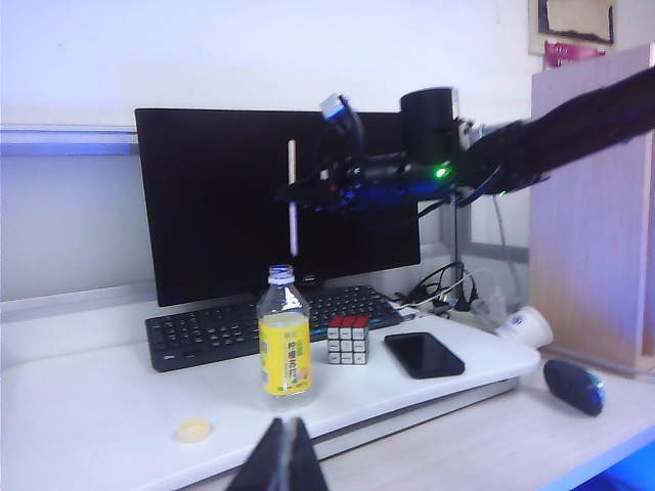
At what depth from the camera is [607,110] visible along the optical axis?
39.6cm

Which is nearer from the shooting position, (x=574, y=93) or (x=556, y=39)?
(x=574, y=93)

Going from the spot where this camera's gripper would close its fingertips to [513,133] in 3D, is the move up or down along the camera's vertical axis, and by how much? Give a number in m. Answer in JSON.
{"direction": "up", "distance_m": 0.146}

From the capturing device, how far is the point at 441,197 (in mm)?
504

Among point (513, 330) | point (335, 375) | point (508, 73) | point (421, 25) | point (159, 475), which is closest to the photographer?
point (159, 475)

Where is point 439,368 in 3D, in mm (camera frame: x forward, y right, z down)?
(643, 143, 169)

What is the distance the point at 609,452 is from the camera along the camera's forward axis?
558 millimetres

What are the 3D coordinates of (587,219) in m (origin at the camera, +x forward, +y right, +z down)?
(0.788, 0.425, -0.046)

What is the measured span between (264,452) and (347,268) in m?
0.868

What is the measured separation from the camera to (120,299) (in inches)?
33.17

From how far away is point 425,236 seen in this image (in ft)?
4.036

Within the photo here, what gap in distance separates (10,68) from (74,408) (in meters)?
0.568

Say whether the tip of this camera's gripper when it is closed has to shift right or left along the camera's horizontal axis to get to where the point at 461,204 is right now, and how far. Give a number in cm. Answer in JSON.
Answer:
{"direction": "right", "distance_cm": 14.0}

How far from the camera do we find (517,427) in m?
0.614

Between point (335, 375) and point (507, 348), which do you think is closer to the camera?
point (335, 375)

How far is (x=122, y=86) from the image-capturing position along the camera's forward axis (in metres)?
0.854

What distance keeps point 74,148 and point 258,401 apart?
21.54 inches

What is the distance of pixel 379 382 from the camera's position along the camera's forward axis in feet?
2.085

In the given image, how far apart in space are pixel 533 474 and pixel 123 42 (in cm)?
93.0

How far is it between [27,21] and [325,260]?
0.658 metres

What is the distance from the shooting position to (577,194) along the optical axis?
802 mm

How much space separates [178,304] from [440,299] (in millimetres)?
571

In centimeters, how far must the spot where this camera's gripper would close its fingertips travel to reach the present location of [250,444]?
44.9

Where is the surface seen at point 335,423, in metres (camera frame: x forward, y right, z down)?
(0.547, -0.001, 0.208)

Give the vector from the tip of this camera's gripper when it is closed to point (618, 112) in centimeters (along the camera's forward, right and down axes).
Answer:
(29.6, 24.6, -15.1)

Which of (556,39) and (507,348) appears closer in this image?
(507,348)

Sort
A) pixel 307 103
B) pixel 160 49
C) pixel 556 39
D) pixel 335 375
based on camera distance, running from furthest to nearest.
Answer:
1. pixel 556 39
2. pixel 307 103
3. pixel 160 49
4. pixel 335 375
